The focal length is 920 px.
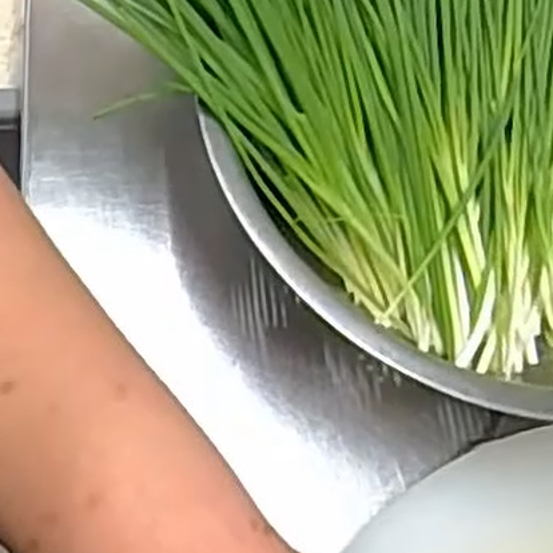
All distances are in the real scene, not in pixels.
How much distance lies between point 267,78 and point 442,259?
10.7cm

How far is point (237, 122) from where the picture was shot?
365mm

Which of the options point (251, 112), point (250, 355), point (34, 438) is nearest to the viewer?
point (34, 438)

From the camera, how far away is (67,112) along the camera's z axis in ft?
1.397

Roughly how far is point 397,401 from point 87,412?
0.167 m

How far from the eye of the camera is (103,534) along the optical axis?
29.6 centimetres

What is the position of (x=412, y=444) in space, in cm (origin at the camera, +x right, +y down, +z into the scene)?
(5.6, 7.0, 41.5)

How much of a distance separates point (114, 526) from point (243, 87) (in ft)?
0.565

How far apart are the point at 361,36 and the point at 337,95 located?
0.089ft

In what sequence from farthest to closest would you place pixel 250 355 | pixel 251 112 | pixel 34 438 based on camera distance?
pixel 250 355, pixel 251 112, pixel 34 438

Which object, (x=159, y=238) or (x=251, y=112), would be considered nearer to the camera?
(x=251, y=112)

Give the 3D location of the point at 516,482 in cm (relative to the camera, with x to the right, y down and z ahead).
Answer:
(9.4, 8.1, 39.7)

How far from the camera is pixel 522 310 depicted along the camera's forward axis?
15.74 inches

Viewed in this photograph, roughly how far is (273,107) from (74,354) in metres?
0.133

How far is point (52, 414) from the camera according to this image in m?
0.295

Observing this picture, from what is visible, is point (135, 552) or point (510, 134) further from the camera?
point (510, 134)

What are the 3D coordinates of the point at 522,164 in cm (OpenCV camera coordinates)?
(10.4, -4.9, 40.4)

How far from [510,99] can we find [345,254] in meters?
0.101

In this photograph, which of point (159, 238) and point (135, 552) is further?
point (159, 238)

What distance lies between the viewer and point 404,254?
398 millimetres

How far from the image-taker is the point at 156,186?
0.429 m

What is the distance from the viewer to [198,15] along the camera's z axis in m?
0.349

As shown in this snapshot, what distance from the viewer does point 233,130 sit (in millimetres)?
364
